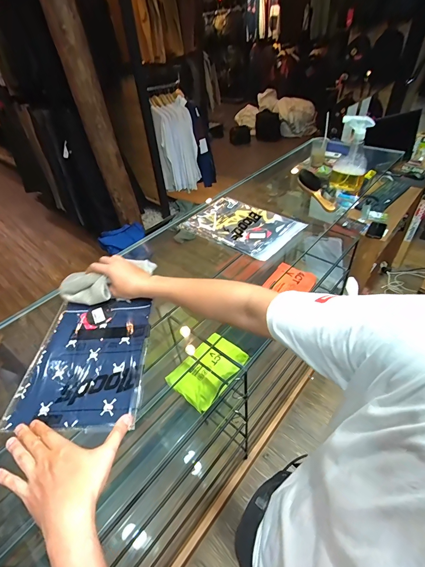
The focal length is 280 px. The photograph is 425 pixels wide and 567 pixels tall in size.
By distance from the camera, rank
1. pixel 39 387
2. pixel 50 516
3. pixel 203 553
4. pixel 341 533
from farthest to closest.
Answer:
pixel 203 553
pixel 39 387
pixel 50 516
pixel 341 533

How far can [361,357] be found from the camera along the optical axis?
0.951 ft

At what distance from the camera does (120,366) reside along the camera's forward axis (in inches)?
19.98

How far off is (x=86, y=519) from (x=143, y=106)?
106.01 inches

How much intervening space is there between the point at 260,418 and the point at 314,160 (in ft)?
4.243

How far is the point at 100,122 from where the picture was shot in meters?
2.109

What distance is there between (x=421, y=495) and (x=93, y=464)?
13.86 inches

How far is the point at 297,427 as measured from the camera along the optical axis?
149.8 cm

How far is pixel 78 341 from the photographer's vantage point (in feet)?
1.839

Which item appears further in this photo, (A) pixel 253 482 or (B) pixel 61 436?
(A) pixel 253 482

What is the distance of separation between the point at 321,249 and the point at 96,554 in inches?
63.42

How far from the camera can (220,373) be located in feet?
3.729

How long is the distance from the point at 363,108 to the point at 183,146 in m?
1.531

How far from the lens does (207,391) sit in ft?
3.514

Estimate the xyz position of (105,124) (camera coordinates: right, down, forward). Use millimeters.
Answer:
(-797, -1186, 2120)

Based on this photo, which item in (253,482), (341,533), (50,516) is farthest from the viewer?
(253,482)

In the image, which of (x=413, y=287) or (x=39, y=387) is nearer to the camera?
(x=39, y=387)

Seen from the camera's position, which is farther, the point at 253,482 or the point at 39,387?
the point at 253,482

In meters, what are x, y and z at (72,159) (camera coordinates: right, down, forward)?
(-1.177, -1.047, 2.404)

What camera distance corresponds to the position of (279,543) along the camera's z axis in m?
0.383

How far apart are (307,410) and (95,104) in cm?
240.3

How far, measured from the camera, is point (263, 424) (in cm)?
132.7

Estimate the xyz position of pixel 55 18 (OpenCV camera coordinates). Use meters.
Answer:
(-0.939, -1.586, 1.703)
